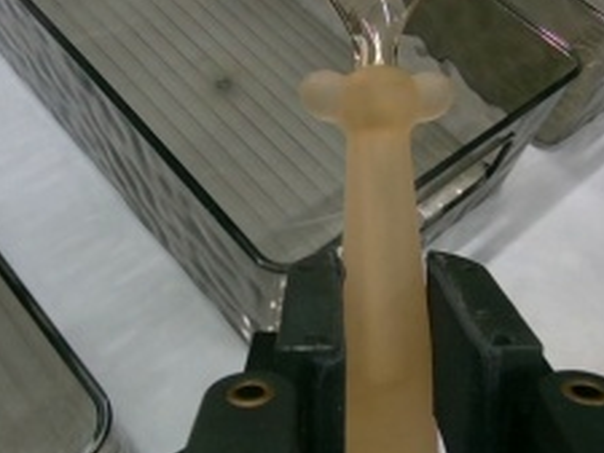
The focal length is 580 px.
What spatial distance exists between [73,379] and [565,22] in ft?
0.805

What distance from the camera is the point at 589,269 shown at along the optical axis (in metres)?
0.260

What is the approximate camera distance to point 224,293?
209mm

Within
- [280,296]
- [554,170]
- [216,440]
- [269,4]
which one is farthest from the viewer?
[269,4]

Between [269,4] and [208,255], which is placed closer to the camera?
[208,255]

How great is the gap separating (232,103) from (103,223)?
3.48 inches

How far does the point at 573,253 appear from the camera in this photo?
0.264 m

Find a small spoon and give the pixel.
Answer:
[382, 301]

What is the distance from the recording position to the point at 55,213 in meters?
0.252

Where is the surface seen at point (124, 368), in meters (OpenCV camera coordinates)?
(-0.066, 0.053, 0.218)

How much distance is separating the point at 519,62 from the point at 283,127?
0.111 meters

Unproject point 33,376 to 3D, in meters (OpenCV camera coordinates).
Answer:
(-0.097, 0.054, 0.211)

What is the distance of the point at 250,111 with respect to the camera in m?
0.291

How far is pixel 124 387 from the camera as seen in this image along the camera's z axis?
0.702 feet

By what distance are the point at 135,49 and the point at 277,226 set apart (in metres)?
0.128

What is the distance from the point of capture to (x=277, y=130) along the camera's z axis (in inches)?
11.24

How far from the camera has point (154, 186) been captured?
0.206 meters
